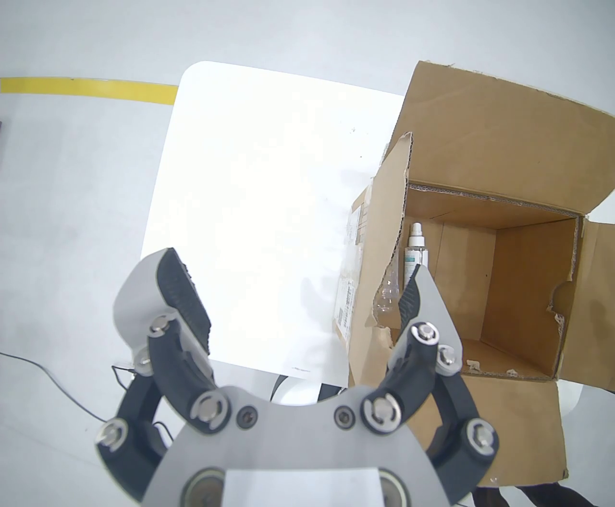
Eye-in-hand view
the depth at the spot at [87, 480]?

About 1041 mm.

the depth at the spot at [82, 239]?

About 1075 mm.

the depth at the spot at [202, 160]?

About 450 mm.

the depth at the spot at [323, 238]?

About 449 mm.

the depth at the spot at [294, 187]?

About 449 mm.

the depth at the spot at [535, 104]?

About 202 mm.

